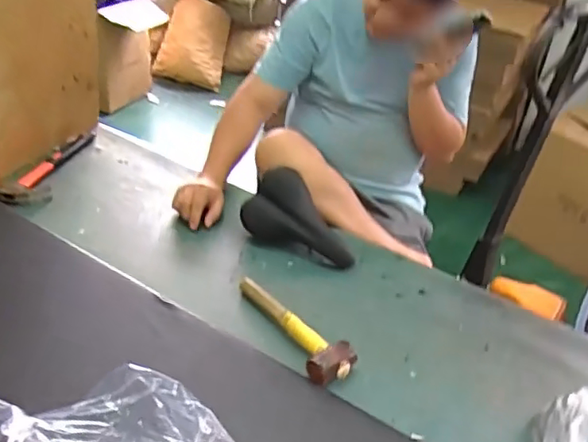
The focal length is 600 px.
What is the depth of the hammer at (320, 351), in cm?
106.9
